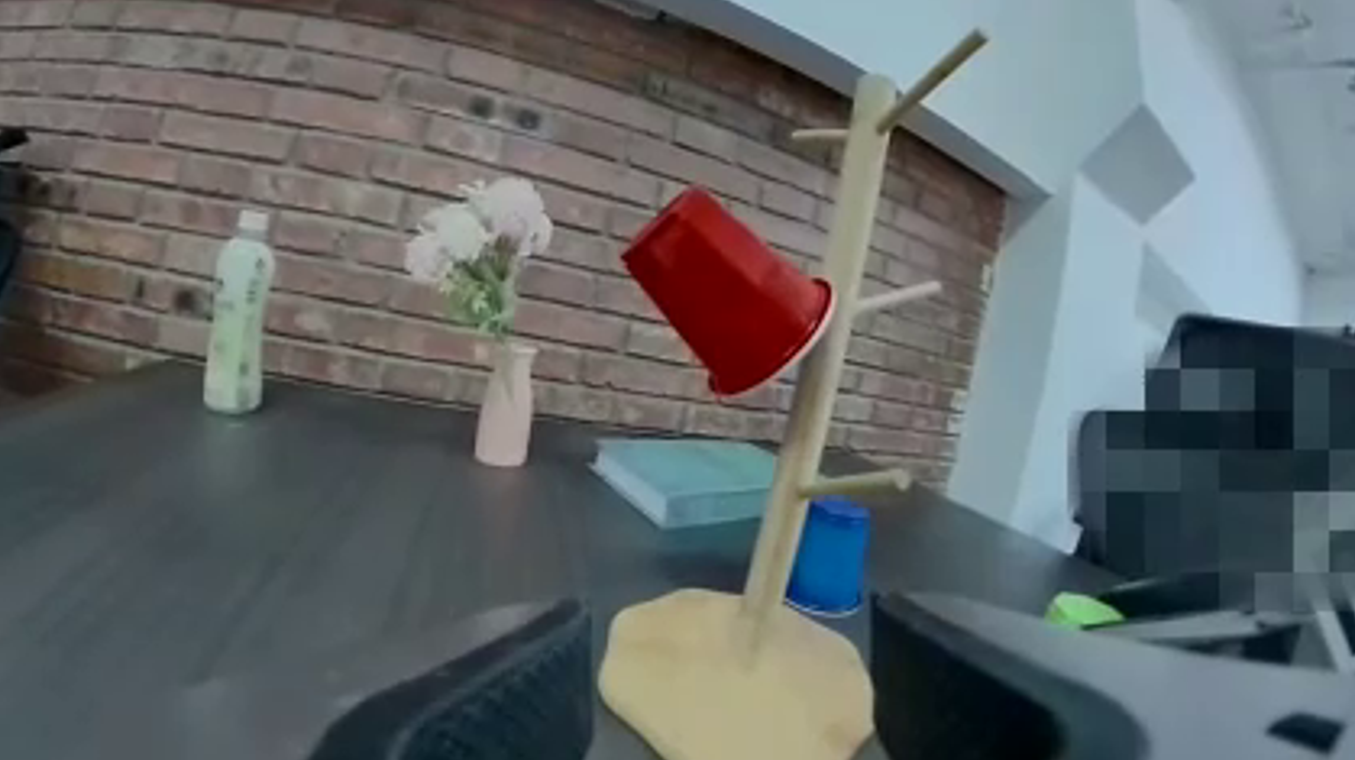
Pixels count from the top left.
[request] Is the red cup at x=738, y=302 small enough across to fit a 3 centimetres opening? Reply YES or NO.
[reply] NO
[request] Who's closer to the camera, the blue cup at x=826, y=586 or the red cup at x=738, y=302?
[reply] Pretty sure it's the red cup.
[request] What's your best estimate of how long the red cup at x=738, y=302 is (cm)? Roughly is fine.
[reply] I make the red cup at x=738, y=302 about 8 centimetres.
